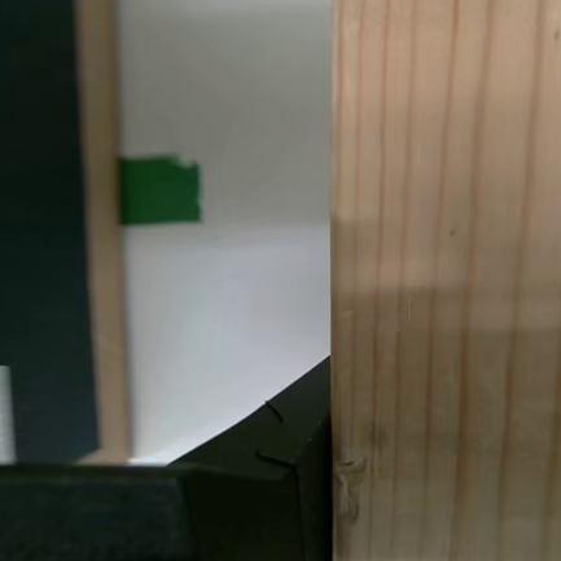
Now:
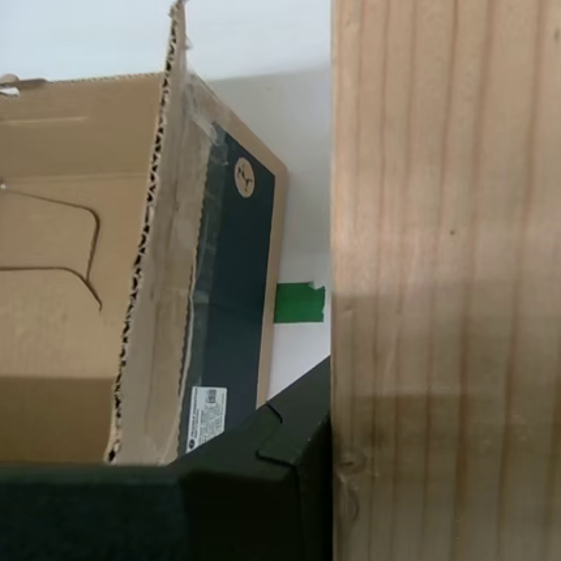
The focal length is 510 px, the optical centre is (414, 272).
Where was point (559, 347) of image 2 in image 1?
moved
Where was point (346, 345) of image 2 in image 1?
moved
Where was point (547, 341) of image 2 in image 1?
moved
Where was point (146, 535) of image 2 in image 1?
on the gripper
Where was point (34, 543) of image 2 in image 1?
on the gripper
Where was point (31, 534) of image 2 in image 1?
on the gripper
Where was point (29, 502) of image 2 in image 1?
on the gripper
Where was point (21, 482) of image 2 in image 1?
on the gripper
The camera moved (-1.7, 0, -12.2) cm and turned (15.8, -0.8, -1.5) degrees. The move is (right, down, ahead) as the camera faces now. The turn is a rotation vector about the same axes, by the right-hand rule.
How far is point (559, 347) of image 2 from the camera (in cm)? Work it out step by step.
Match in image 1: it moved, so can't triangulate
Estimated depth: about 6.5 cm
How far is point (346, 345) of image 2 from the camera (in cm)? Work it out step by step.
Match in image 1: it moved, so can't triangulate
Estimated depth: about 6.9 cm
